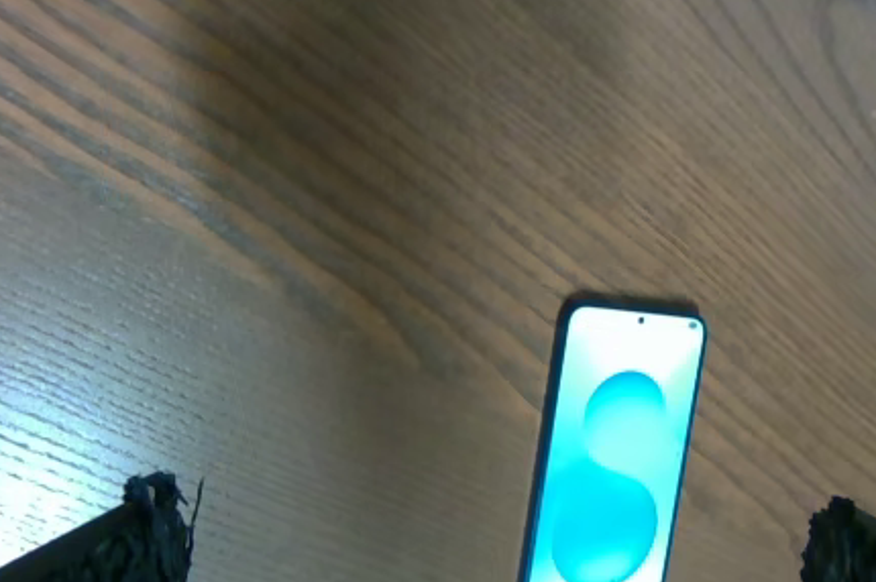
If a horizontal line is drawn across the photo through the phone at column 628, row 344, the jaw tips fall below it.
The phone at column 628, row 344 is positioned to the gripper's right.
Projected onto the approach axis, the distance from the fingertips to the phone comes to 18.2 centimeters.
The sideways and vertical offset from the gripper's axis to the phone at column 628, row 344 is 5.8 centimeters right and 6.9 centimeters down.
